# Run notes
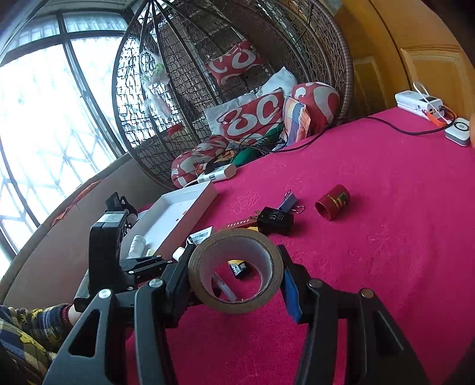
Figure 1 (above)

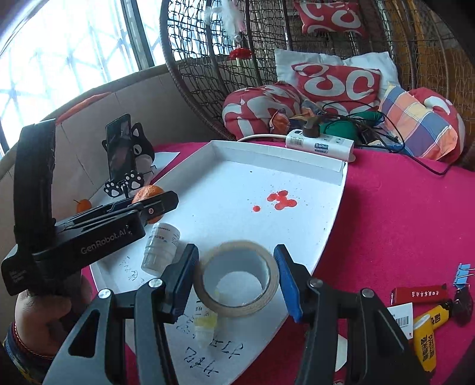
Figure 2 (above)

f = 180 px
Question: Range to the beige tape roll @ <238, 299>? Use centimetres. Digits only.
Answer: 15.8

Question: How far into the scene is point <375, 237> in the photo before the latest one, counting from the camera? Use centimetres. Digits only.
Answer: 14.9

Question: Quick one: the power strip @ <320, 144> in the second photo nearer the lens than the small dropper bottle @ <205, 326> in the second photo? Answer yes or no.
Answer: no

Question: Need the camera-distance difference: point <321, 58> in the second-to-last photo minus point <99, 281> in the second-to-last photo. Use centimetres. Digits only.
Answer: 38.6

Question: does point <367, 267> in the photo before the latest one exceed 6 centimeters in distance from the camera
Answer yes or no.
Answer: yes

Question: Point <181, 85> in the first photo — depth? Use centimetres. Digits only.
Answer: 92.0

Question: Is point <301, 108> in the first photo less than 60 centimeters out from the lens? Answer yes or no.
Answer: yes

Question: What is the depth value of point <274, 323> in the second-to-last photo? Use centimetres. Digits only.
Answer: 14.5

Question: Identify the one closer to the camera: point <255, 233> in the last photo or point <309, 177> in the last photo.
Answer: point <255, 233> in the last photo

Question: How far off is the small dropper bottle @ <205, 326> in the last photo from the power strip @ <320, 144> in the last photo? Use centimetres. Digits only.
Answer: 30.7

